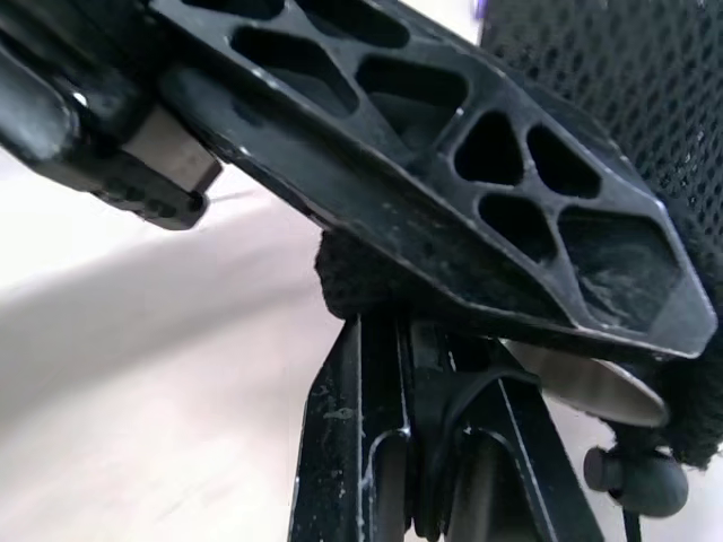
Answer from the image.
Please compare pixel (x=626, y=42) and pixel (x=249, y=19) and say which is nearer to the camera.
pixel (x=249, y=19)
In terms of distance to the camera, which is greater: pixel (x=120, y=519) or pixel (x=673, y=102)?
pixel (x=120, y=519)
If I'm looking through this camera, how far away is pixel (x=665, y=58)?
7.6 cm
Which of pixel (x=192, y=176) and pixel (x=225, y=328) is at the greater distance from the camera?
pixel (x=225, y=328)
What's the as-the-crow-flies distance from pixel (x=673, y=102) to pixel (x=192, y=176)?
8.5 cm
